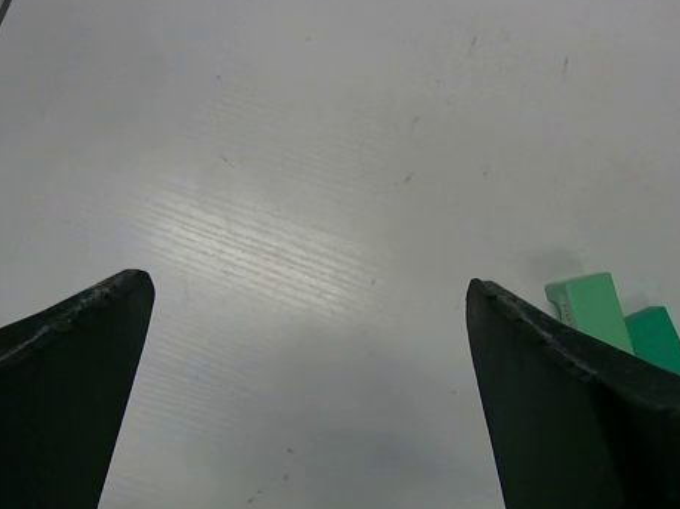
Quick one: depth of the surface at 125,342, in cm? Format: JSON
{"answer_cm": 13.4}
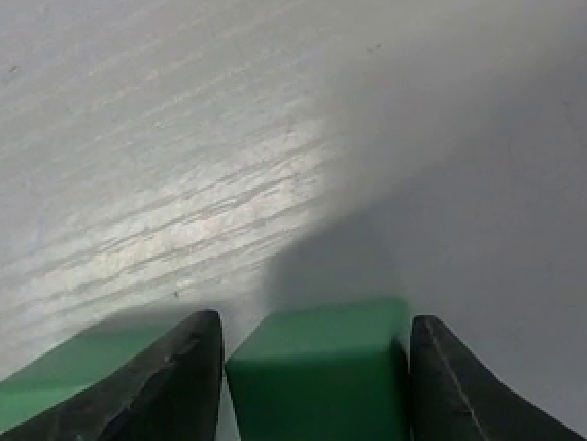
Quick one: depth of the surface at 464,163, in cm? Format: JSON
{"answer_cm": 15.3}
